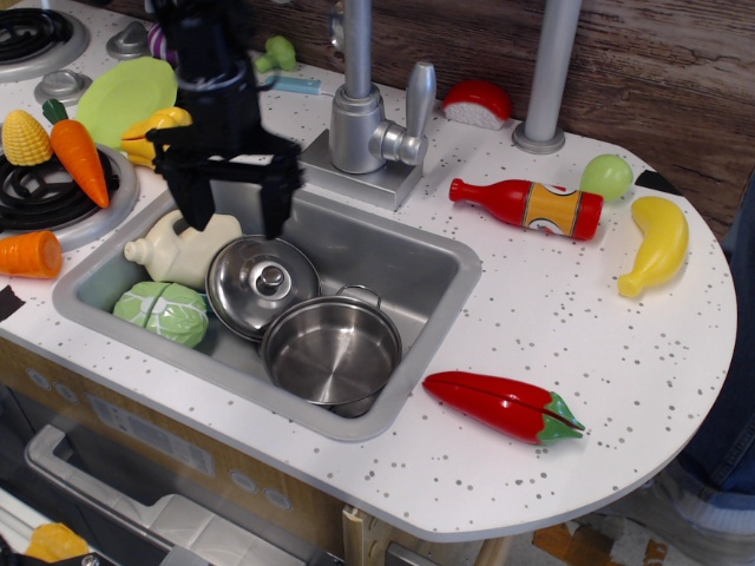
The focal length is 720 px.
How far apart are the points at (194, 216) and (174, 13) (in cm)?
13.4
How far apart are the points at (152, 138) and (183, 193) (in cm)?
3.9
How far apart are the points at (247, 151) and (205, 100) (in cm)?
3.8
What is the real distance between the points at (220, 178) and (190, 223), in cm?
4.2
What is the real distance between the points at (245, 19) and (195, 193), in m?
0.12
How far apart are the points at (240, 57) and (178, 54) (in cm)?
4.0
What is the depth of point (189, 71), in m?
0.40
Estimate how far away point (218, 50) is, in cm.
39.2
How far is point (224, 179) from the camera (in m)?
0.46
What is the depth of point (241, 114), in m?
0.43
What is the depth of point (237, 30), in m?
0.39
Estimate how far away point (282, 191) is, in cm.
44.6
